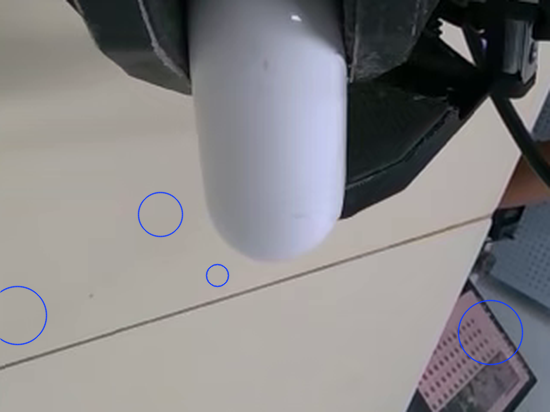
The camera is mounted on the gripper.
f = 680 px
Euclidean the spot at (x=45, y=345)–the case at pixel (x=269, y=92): 25 centimetres
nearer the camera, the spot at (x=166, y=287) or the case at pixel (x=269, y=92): the case at pixel (x=269, y=92)
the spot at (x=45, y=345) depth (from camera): 30 centimetres
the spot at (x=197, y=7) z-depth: 8 centimetres
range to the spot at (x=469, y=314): 101 centimetres
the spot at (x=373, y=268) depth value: 52 centimetres
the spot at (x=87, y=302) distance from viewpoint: 30 centimetres
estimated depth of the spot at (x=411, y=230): 55 centimetres
